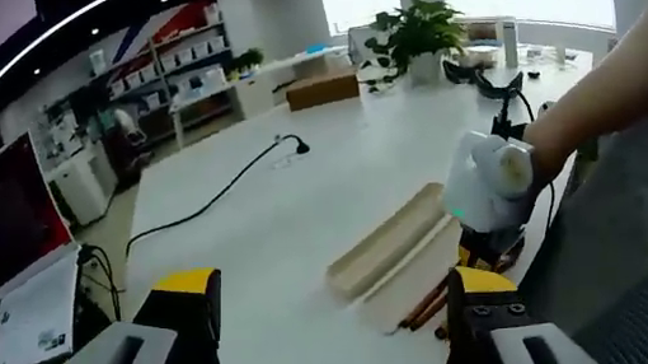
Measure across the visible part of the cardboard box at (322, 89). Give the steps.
Real span ≈ 30.5 cm
Edge pixels: (286, 98), (358, 81)
Span in pixels = √((358 − 286)² + (98 − 81)²) = 74 px
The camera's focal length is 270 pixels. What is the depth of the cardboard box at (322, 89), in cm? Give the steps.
Distance from the camera = focal length × real span / span in pixels = 270 × 30.5 / 74 = 111.3 cm
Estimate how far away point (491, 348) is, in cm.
5.1
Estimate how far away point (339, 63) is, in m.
3.280
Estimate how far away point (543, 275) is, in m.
0.242
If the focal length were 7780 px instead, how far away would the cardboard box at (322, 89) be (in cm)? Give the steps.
Distance from the camera = focal length × real span / span in pixels = 7780 × 30.5 / 74 = 3206.6 cm
